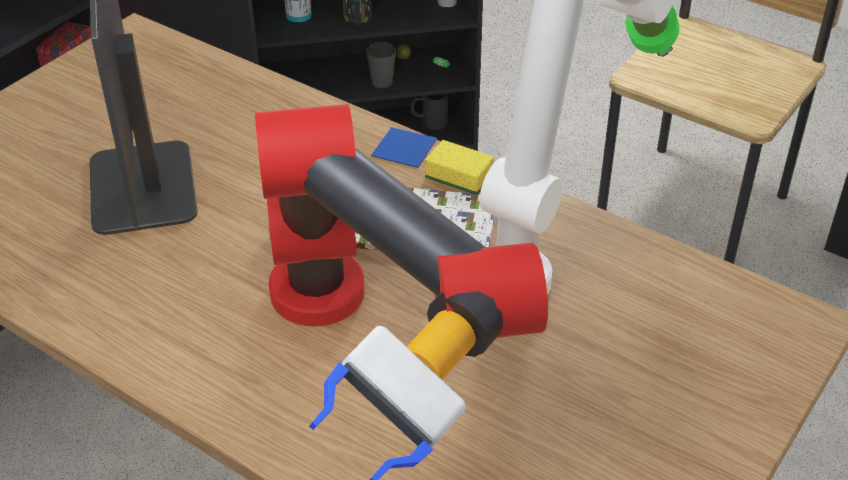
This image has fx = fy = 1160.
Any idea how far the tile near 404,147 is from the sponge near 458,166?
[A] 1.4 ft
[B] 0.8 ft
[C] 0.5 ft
C
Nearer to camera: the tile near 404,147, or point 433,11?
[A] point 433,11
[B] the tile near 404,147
B
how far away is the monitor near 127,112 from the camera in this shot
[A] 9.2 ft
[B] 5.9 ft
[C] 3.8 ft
B
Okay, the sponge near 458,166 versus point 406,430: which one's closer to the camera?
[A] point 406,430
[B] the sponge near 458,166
A
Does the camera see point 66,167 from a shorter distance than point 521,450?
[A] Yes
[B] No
B
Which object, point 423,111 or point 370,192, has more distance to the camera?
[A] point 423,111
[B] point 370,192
A
